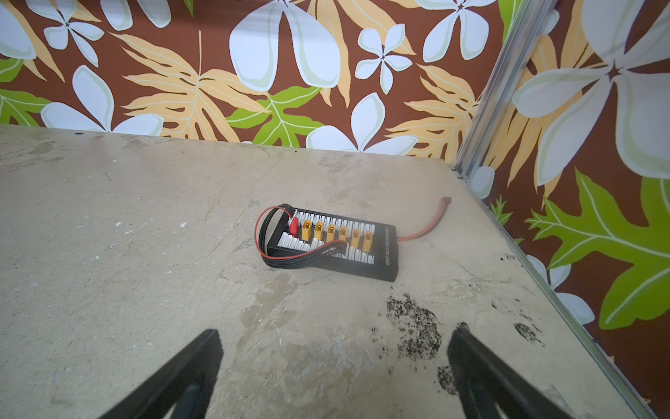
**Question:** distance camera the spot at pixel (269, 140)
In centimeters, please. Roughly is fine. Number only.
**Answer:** 48

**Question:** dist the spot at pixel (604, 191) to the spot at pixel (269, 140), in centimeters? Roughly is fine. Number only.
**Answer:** 50

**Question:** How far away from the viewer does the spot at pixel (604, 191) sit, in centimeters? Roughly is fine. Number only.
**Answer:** 27

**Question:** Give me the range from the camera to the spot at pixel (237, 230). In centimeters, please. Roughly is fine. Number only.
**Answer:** 28

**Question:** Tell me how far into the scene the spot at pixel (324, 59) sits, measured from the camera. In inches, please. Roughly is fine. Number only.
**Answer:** 16

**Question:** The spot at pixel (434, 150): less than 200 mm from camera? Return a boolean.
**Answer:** False

